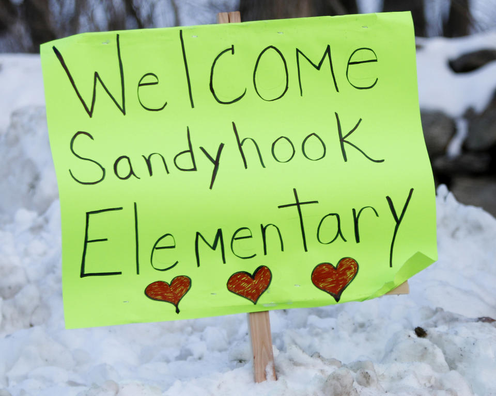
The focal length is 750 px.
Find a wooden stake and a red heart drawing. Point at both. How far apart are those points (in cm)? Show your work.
Wooden stake: pixel (256, 317), depth ≈ 145.8 cm
Red heart drawing: pixel (169, 290), depth ≈ 142.2 cm
Gap across the image ≈ 17.5 cm
Depth gap = 145.8 − 142.2 = 3.6 cm
Straight-line distance = √(gap across the image² + depth gap²) = √(17.5² + 3.6²) = 17.9 cm
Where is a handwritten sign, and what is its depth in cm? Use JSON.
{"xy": [236, 167], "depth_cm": 143.8}
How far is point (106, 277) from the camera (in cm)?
141.6
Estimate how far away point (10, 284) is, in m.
1.927
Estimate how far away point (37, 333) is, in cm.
170.3
